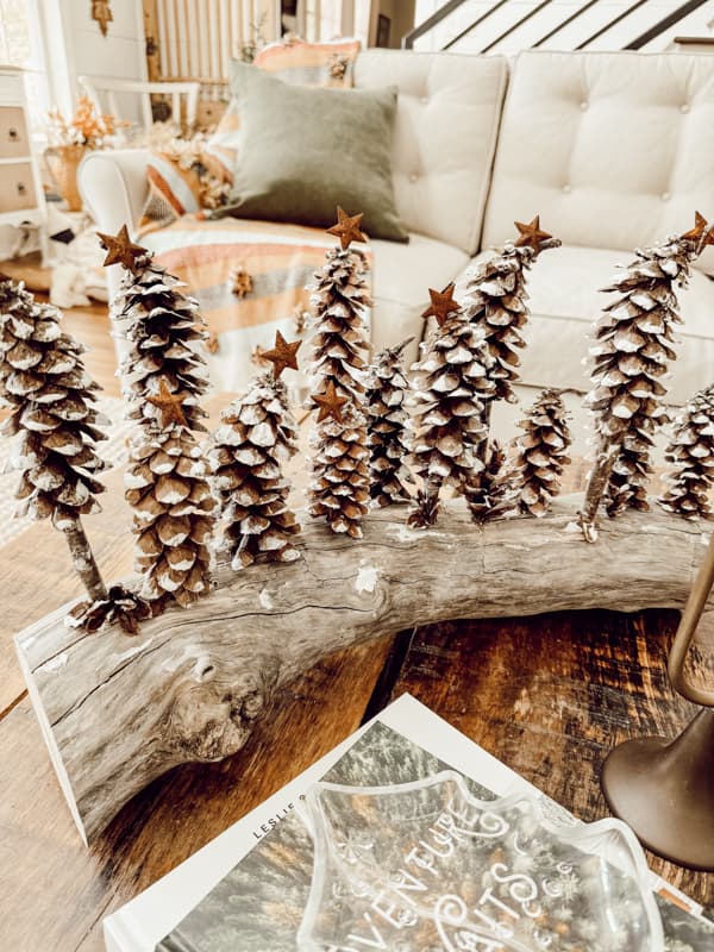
From the image, the width of the green velvet pillow located at 314,154 is estimated at 1.3 feet.
The real-world length of the striped pillow located at 289,71 comes to approximately 1.8 feet.
As far as I can tell, the sofa cushion located at 440,136 is 7.7 feet from the camera.
The 3D distance between the knit blanket located at 243,285 and the striped pillow located at 289,71 comes to 2.5 feet.
